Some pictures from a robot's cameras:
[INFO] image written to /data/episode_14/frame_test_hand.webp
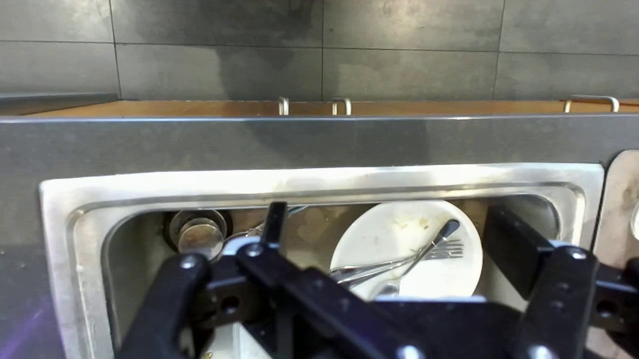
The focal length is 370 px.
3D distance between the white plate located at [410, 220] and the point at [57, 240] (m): 0.398
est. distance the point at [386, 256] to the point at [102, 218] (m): 0.354
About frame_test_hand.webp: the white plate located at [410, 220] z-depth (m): 0.505
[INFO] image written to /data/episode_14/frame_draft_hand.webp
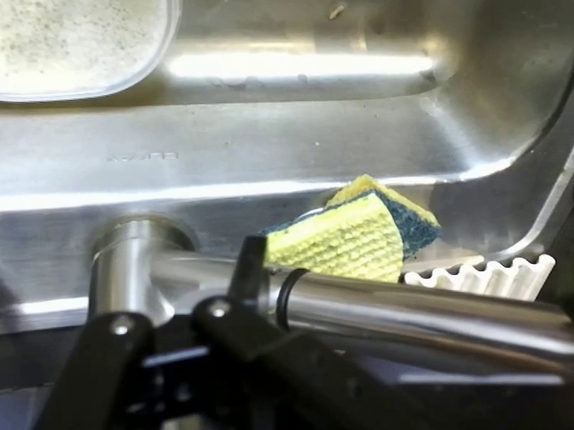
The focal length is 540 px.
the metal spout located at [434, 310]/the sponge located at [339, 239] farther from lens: sponge
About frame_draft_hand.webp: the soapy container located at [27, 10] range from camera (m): 0.302
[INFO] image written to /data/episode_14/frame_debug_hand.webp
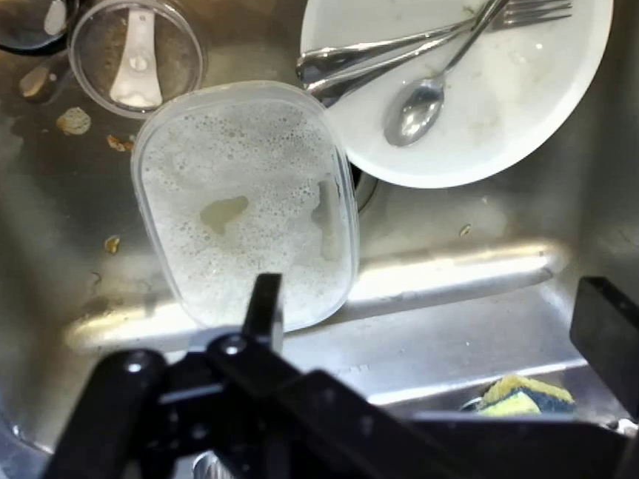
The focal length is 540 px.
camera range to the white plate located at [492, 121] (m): 0.425
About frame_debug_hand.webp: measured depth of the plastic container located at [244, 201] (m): 0.398
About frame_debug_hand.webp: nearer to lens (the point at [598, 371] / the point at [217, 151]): point at [598, 371]
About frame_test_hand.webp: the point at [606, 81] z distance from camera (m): 1.320
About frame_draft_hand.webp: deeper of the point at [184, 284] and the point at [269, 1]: point at [269, 1]
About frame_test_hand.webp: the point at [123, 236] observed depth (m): 0.368
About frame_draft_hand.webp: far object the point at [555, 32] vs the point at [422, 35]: point at [422, 35]
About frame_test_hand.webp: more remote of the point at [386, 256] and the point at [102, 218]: point at [386, 256]
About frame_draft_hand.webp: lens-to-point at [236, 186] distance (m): 0.306
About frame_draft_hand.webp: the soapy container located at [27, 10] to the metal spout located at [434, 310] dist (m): 0.270
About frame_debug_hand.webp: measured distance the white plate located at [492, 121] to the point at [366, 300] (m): 0.190
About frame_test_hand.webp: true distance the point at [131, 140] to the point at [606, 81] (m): 1.594
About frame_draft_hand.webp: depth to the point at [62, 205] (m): 0.290
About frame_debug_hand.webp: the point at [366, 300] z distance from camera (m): 0.495
